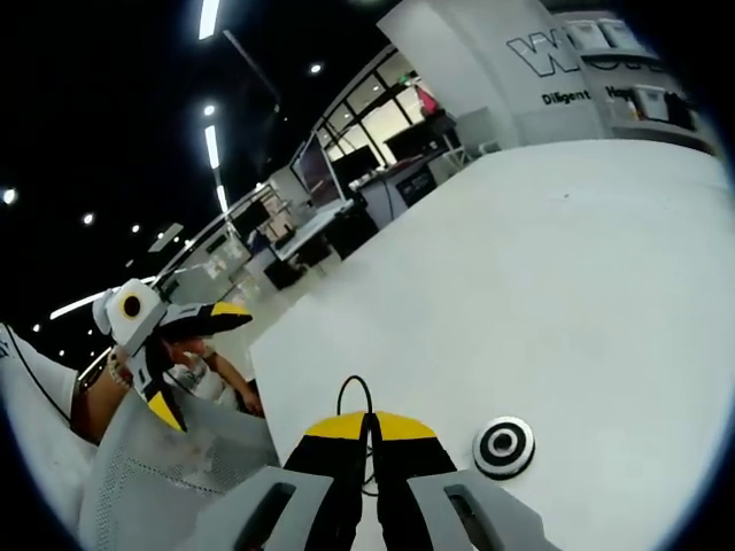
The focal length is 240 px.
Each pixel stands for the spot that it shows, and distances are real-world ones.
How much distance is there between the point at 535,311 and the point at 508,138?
2182mm

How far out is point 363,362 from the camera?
0.914 feet

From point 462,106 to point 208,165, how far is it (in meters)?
3.644

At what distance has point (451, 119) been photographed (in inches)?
70.25

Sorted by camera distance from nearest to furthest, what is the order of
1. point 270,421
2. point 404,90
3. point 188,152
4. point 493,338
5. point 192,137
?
point 493,338, point 270,421, point 192,137, point 188,152, point 404,90

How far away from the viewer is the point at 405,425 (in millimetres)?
86

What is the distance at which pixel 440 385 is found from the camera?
7.82 inches

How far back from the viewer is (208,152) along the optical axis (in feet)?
7.563

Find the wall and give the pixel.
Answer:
(482, 59)

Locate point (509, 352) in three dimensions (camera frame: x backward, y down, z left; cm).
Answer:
(-18.3, 5.3, -12.1)

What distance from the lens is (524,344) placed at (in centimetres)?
17.8

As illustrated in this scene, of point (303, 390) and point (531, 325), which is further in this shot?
point (303, 390)

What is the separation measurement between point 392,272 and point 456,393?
0.274 metres

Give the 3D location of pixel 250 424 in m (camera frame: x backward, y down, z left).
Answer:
(-0.272, 0.183, 0.166)

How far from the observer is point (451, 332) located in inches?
9.53

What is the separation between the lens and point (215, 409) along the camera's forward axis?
0.254 metres

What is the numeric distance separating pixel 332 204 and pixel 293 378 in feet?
1.847

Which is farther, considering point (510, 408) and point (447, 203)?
point (447, 203)
